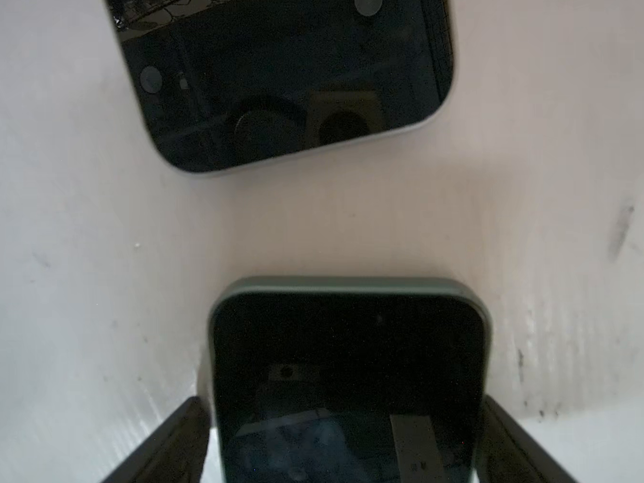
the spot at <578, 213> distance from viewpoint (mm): 80
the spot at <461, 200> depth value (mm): 81
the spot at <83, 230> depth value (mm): 89
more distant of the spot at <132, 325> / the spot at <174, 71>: spot at <132, 325>
